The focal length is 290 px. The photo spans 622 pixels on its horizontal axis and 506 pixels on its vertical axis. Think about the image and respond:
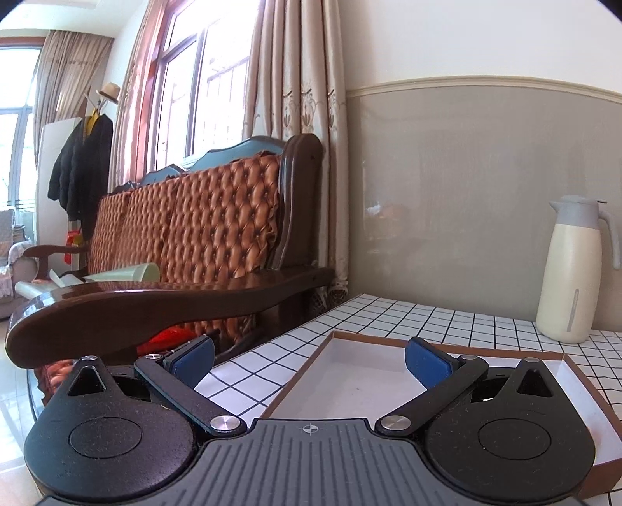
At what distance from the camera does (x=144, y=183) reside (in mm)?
1178

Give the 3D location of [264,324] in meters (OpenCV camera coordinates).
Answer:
(-0.100, 0.122, 0.624)

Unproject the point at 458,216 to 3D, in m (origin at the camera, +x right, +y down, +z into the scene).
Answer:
(0.341, -0.119, 0.601)

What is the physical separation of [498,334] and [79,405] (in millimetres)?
580

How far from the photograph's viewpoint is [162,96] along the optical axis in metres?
1.54

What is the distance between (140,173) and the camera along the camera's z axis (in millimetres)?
1588

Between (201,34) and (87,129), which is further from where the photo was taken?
(87,129)

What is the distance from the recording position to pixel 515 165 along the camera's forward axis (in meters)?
0.50

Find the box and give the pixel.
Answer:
(579, 374)

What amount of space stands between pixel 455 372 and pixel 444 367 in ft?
0.06

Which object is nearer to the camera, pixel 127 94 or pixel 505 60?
pixel 505 60

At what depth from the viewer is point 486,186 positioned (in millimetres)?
552

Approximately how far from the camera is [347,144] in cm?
70.5

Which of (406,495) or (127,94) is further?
(127,94)

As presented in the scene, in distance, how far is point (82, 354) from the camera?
246mm

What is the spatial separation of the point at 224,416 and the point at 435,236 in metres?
0.67

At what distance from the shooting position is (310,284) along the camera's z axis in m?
0.64

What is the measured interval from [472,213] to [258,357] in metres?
0.54
